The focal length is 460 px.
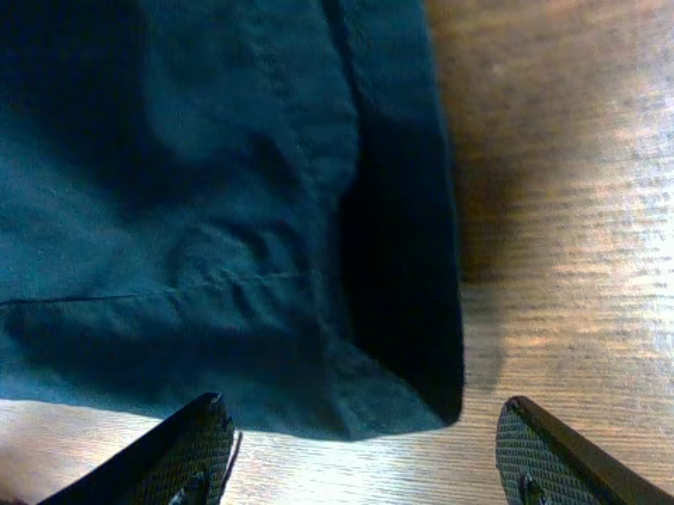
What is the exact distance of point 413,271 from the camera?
0.089m

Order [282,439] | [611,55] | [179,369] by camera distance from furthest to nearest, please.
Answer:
[282,439] > [179,369] > [611,55]

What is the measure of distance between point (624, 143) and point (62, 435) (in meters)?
0.250

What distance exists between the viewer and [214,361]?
11.1 centimetres

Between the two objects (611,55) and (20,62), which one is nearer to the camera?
(611,55)

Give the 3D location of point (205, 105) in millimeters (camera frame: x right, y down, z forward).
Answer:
(-24, -27, 85)

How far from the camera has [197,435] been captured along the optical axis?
0.082 m

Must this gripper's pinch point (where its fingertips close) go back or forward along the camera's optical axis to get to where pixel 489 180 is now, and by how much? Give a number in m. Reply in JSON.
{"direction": "back", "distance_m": 0.018}

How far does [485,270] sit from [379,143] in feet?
0.104

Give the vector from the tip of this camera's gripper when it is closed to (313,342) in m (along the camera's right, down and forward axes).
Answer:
(-0.010, -0.015, 0.003)

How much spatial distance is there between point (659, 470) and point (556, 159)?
7.8 cm

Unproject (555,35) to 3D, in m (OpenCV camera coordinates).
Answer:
(0.031, -0.031, 0.062)

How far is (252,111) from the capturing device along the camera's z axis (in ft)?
0.273

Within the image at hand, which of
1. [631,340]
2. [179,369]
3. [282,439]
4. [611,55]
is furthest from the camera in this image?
[282,439]

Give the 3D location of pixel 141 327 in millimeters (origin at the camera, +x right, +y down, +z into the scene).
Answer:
(-50, 19, 120)

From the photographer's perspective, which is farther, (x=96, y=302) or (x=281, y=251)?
(x=96, y=302)

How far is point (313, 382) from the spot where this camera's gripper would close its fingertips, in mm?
12

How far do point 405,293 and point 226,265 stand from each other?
40 mm

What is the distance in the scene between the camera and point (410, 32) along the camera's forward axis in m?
0.068

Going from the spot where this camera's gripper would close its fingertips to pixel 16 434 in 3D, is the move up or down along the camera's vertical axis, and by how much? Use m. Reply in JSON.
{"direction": "down", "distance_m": 0.058}

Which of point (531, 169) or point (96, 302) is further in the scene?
point (96, 302)

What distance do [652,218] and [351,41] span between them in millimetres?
56

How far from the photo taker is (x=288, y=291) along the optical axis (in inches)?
3.88

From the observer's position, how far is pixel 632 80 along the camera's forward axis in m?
0.061

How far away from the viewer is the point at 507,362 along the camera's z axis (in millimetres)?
97

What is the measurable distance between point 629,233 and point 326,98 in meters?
0.056

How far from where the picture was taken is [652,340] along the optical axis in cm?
8.1
